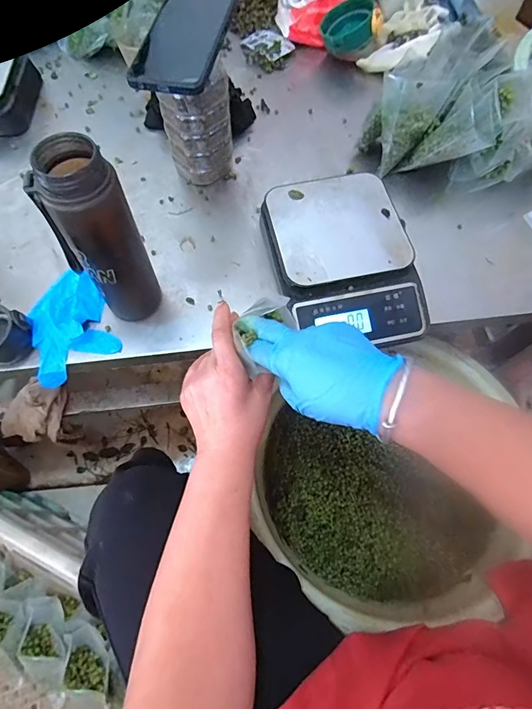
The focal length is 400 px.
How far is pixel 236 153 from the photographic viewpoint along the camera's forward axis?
1.899ft

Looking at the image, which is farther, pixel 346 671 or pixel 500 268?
pixel 500 268

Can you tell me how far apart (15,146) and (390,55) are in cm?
59.0

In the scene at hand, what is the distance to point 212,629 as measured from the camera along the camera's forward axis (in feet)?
0.947

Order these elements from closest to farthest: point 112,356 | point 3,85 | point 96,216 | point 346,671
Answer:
point 96,216
point 346,671
point 112,356
point 3,85

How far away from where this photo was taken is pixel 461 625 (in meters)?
0.425

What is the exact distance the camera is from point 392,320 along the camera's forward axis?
0.449 meters

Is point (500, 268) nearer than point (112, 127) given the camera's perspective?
Yes

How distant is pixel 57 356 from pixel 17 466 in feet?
1.634

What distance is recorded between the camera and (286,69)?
655 millimetres

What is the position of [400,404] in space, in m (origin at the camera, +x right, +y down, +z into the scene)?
(0.093, 0.035, 0.285)

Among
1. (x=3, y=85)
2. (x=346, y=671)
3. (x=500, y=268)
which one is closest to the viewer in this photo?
(x=346, y=671)

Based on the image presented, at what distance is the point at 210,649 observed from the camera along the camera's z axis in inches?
11.14

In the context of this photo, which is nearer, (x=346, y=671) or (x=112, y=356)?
(x=346, y=671)

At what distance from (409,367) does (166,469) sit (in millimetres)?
403

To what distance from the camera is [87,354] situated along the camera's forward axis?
0.450 meters

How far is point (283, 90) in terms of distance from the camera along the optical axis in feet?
2.085

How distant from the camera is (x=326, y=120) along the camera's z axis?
24.16 inches

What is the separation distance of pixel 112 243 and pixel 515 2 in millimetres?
1899

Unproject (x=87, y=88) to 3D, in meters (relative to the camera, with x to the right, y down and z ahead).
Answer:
(-0.289, -0.430, 0.636)

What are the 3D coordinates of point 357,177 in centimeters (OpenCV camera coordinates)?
(11.0, -21.3, 48.8)

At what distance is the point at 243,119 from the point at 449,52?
0.899ft

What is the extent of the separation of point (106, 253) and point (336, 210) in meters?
0.264
